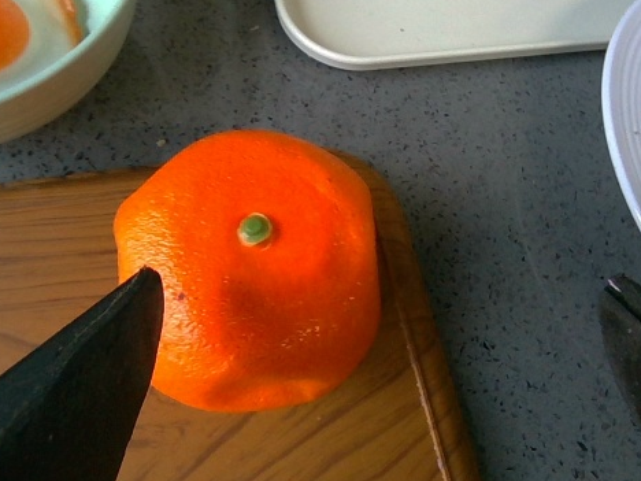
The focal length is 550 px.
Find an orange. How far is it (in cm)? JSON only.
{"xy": [255, 230], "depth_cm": 12.4}
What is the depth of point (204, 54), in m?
0.226
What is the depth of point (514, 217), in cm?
22.0
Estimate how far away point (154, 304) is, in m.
0.098
